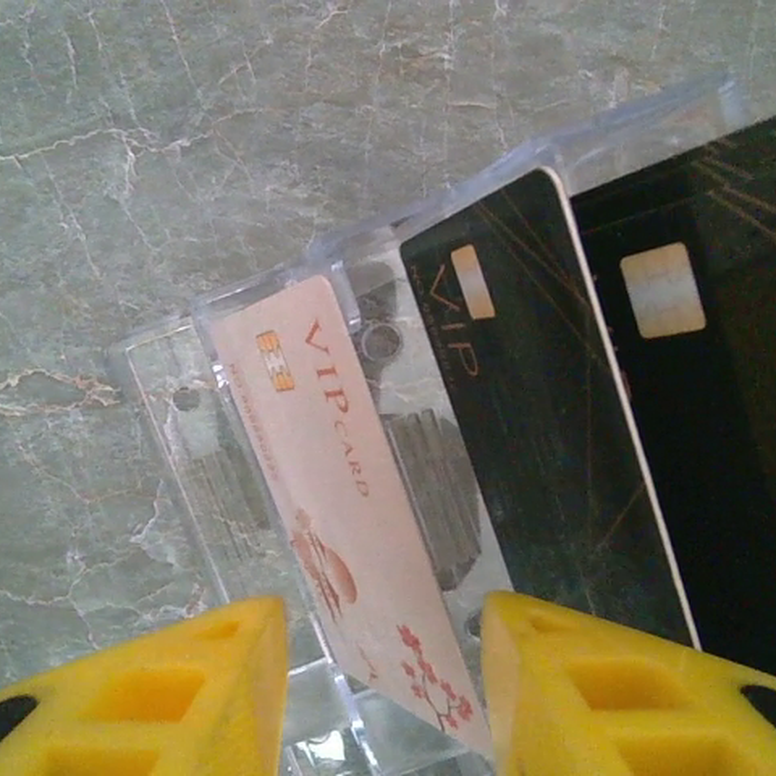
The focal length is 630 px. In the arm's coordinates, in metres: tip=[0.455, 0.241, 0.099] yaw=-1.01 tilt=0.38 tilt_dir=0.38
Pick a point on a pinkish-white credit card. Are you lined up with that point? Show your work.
Pinkish-white credit card: pixel (333, 518)
Where the gripper would land: (375, 578)
Gap right in the image ≈ -0.007 m
Gap up in the image ≈ 0.007 m
Image right, in the arm's axes = (cos(yaw), sin(yaw)) = (cos(-1.01), sin(-1.01)) = (0.532, -0.847)
Image up, in the arm's axes = (-sin(yaw), cos(yaw)) = (0.847, 0.532)
Move = gap right × image right + gap up × image up = -0.007 × (0.532, -0.847) + 0.007 × (0.847, 0.532) = (0.002, 0.010) m
Target = tip + move = (0.455, 0.241) + (0.002, 0.010) = (0.457, 0.251) m
Length of the move = √(0.002² + 0.010²) = 0.010 m
Lined up (within 0.02 m)? 0.010 < 0.02, so yes
